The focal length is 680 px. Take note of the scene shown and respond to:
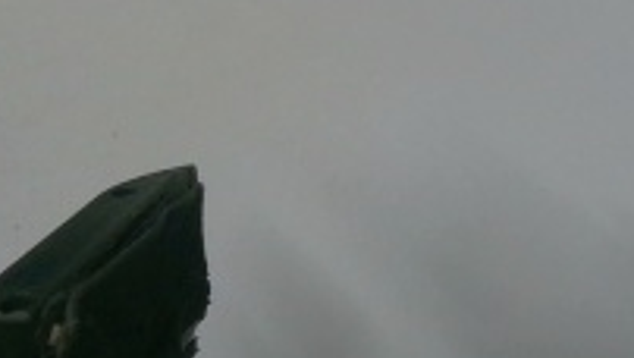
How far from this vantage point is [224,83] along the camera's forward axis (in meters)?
0.200

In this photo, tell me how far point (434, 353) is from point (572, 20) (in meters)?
0.116

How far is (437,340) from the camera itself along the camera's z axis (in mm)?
141

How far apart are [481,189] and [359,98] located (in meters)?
0.045

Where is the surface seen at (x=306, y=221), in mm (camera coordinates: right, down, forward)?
(-2, 10, 166)

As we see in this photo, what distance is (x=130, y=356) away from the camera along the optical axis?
0.253 ft

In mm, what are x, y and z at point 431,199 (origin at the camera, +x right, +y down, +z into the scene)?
(28, 5, 164)

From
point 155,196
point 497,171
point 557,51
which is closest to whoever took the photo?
point 155,196

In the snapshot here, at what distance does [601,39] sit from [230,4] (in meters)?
0.116

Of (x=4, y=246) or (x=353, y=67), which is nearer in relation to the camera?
(x=4, y=246)

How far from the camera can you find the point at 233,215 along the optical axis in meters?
0.170

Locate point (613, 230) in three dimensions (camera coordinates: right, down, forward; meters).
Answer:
(0.069, 0.012, 0.151)

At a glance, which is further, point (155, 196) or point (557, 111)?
point (557, 111)

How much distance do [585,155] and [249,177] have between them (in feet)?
0.280

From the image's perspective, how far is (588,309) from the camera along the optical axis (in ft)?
0.460

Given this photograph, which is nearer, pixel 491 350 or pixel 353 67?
pixel 491 350

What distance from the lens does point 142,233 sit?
0.080 m

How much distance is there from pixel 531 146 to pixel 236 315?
8.4cm

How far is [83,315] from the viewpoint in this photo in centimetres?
6.9

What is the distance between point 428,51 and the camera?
0.650ft

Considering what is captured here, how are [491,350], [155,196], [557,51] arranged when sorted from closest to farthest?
[155,196] < [491,350] < [557,51]

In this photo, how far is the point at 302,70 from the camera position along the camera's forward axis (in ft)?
0.655
